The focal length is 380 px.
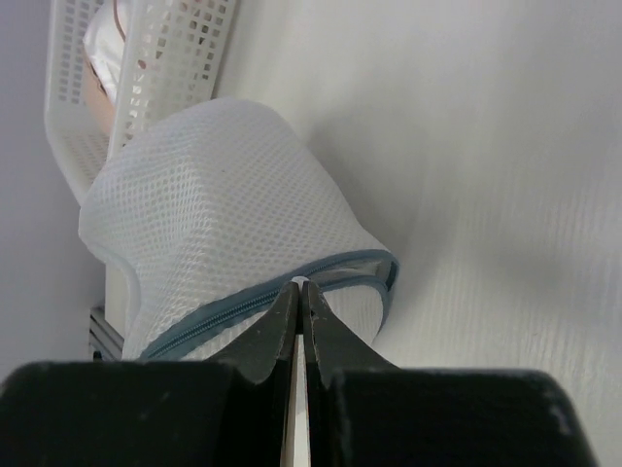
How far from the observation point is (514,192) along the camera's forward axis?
0.644ft

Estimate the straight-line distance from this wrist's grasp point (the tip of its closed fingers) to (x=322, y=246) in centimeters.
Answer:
3.4

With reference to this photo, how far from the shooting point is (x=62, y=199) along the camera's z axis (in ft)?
2.223

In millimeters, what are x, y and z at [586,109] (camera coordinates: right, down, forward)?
(127, -59, 173)

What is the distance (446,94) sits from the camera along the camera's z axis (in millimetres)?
220

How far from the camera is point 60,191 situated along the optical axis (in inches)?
26.50

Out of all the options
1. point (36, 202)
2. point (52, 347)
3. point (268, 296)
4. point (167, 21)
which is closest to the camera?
point (268, 296)

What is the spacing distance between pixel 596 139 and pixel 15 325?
84.0 centimetres

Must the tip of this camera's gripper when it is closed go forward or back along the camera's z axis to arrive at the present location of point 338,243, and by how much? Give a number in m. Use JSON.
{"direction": "forward", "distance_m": 0.033}

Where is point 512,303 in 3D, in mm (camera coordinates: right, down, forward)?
(106, 35, 198)

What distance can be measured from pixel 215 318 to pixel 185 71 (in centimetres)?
27.9

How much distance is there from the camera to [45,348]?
702mm

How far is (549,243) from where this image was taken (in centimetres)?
18.5

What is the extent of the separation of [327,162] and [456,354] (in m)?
0.159

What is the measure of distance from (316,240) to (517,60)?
0.139 metres

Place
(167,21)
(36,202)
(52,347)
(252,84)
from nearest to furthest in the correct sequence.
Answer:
(167,21) → (252,84) → (36,202) → (52,347)

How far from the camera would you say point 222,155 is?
0.193 meters

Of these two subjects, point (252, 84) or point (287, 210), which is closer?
point (287, 210)

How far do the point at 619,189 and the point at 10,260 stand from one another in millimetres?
805

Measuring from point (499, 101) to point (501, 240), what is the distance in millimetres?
74

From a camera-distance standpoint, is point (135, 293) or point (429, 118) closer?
point (135, 293)

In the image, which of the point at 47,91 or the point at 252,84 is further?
the point at 47,91

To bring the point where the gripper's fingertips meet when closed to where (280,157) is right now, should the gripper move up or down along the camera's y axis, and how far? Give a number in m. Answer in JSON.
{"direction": "up", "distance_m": 0.063}

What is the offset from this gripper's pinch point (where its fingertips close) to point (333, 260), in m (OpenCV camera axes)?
(0.014, -0.009, 0.026)

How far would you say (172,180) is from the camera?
186 millimetres

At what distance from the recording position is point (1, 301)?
0.643 meters

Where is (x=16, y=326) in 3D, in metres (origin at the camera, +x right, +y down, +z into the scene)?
(-0.520, 0.158, 0.664)
